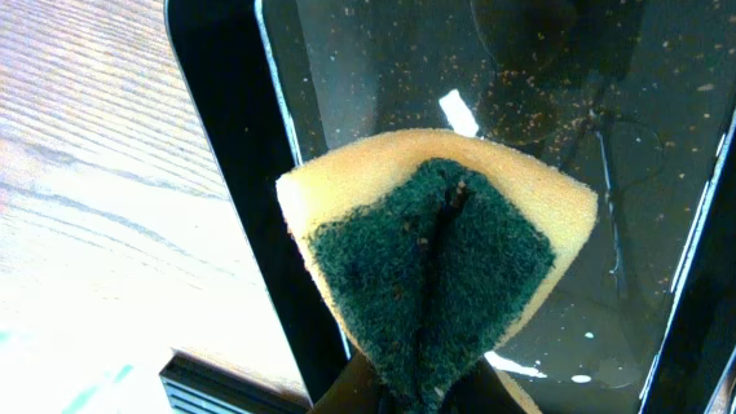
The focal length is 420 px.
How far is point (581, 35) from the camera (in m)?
0.139
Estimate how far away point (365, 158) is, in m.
0.077
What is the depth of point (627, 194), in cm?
16.4
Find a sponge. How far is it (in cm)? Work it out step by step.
Pixel: (441, 225)
Edges: (346, 146), (522, 325)
Span in the image = √((522 - 346)² + (325 - 146)²) = 251 px
Actual span ≈ 4.5 cm
Depth = focal length × actual span / span in the image = 420 × 4.5 / 251 = 7.5 cm
